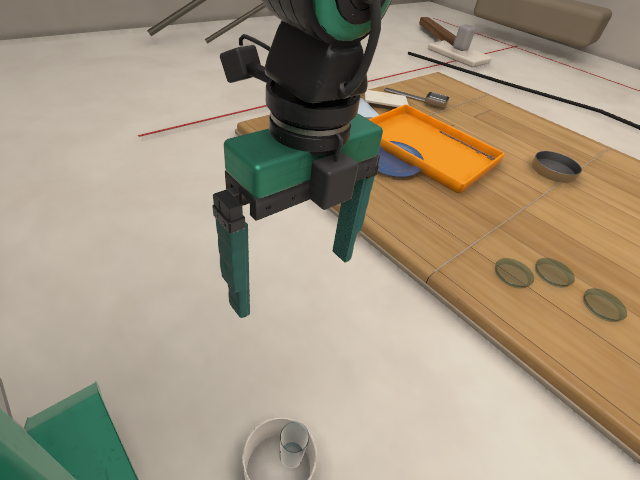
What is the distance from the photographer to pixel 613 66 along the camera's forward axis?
2551 mm

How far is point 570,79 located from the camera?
7.379ft

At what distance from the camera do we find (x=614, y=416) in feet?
2.268

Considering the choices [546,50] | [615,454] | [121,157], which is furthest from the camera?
[546,50]

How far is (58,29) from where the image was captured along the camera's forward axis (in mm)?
1876

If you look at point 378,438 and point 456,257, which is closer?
point 378,438

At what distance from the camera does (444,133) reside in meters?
1.404

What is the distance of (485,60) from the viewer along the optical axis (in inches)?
88.40

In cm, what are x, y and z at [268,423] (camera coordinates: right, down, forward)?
(-8.1, 29.0, 60.6)

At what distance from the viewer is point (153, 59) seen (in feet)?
5.884

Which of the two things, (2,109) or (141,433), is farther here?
(2,109)

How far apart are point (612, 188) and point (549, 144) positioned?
0.290 metres

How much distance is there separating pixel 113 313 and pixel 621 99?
260.7 centimetres

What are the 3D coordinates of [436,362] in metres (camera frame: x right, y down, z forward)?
(0.239, 0.252, 0.788)

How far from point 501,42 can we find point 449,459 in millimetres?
2868

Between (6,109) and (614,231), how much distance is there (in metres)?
1.991

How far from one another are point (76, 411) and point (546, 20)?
3.086m

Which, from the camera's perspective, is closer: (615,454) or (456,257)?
(615,454)

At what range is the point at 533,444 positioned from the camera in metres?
0.688

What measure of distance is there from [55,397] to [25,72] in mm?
1495

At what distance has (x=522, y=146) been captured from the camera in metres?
1.436

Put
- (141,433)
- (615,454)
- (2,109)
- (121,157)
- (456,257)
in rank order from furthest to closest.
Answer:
(2,109)
(121,157)
(456,257)
(615,454)
(141,433)

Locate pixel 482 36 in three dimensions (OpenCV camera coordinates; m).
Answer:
(1.166, -1.460, 2.755)
